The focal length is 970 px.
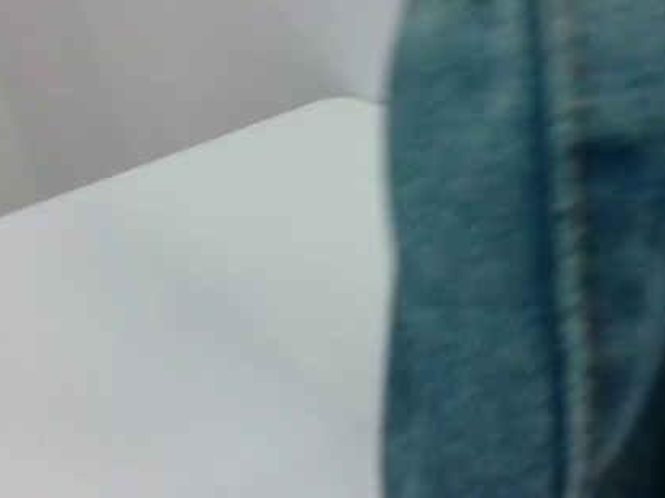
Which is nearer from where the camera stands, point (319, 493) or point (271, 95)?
point (319, 493)

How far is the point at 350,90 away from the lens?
672 millimetres

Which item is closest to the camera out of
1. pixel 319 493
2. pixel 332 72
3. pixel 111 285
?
pixel 319 493

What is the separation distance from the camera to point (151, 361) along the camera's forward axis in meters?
0.434

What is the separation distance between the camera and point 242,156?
0.616m

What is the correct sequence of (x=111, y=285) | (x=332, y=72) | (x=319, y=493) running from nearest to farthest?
(x=319, y=493)
(x=111, y=285)
(x=332, y=72)

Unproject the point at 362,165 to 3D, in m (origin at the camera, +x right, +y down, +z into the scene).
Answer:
(0.018, -0.050, 0.577)

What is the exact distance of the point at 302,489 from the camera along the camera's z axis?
13.81 inches

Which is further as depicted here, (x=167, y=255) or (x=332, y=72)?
(x=332, y=72)

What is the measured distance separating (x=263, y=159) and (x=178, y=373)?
216 mm

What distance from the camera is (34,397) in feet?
1.390

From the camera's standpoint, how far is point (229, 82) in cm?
78.3

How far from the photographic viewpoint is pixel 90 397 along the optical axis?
418 mm

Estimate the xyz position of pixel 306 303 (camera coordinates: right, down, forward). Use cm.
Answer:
(-1.2, 2.5, 45.5)

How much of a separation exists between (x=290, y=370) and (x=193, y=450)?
56mm

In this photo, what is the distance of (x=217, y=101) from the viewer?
80.8 cm

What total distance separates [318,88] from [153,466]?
38.6 centimetres

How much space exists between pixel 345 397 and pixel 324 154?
0.240m

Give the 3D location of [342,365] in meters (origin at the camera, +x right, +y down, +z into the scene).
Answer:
(0.004, 0.049, 0.411)

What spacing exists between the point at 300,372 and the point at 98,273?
0.499 feet

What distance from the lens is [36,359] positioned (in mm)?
450

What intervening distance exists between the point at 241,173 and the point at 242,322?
165mm

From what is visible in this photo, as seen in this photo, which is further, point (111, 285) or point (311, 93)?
point (311, 93)
